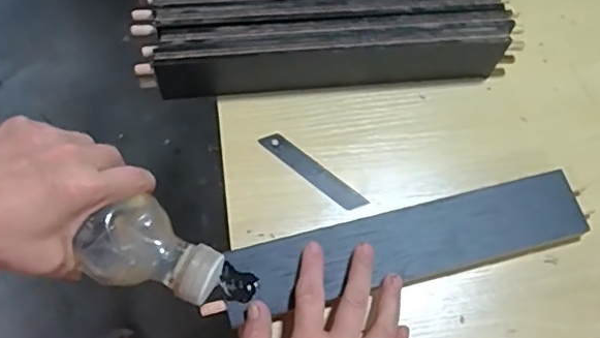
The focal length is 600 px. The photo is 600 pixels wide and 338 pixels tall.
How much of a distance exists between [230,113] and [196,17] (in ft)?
0.27

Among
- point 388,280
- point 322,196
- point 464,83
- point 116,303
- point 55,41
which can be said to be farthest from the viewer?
point 55,41

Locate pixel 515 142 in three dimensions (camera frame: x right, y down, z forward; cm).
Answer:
(18.6, -2.3, 52.0)

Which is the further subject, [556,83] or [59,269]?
[556,83]

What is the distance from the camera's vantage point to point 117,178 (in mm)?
387

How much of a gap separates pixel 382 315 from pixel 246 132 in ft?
0.62

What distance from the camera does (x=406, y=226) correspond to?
461 millimetres

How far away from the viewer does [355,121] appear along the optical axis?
1.688 feet

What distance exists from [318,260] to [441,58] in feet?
0.66

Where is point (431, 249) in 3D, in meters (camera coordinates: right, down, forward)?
(0.100, 0.062, 0.456)

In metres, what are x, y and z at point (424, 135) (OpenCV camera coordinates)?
(0.107, -0.028, 0.515)

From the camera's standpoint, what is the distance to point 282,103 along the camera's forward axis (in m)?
0.52

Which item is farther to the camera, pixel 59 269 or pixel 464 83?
pixel 464 83

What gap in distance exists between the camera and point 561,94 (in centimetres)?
54.2

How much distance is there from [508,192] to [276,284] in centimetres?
19.9

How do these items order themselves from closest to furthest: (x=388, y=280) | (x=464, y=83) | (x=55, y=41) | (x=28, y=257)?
(x=28, y=257), (x=388, y=280), (x=464, y=83), (x=55, y=41)

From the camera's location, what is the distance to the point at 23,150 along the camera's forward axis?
362 mm

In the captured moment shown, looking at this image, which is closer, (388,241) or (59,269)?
(59,269)

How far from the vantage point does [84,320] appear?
1.28 meters

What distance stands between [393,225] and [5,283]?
1115 mm

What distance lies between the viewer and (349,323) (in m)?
0.41

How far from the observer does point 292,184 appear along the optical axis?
487 mm

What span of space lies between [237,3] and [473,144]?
0.23 m
